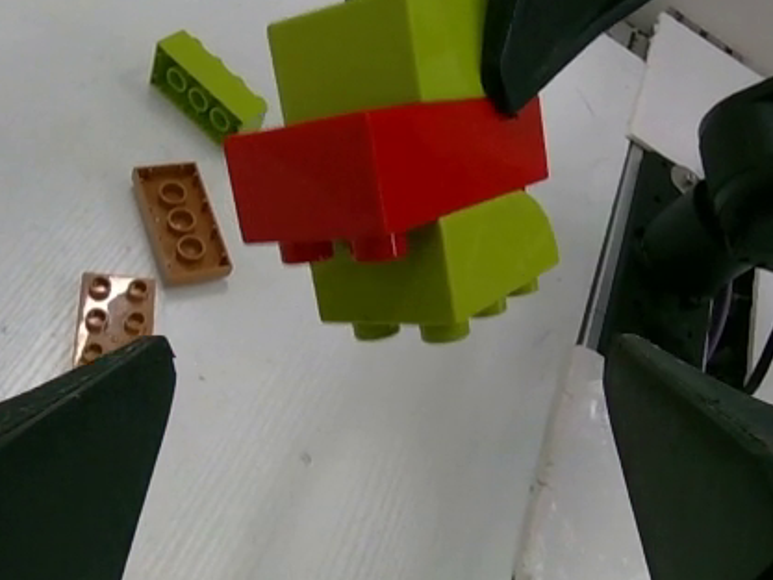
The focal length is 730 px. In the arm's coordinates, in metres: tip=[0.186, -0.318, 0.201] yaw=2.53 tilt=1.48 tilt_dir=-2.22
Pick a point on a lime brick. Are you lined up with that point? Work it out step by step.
Lime brick: pixel (399, 43)
Going straight down, the gripper lands at: (382, 350)
Offset right in the image ≈ -0.017 m, after correcting for the viewing angle (in raw pixels, the point is right of the landing spot)
Offset up in the image ≈ 0.028 m
Image right, in the arm's axes = (cos(yaw), sin(yaw)) = (cos(2.53), sin(2.53)) = (-0.819, 0.574)
Image up, in the arm's axes = (-sin(yaw), cos(yaw)) = (-0.574, -0.819)
Move = offset right × image right + offset up × image up = -0.017 × (-0.819, 0.574) + 0.028 × (-0.574, -0.819) = (-0.002, -0.033) m
Target = tip + move = (0.186, -0.318) + (-0.002, -0.033) = (0.184, -0.351) m
Length of the move = √((-0.002)² + (-0.033)²) = 0.033 m
Lined up (within 0.02 m)? 0.033 ≥ 0.02, so no
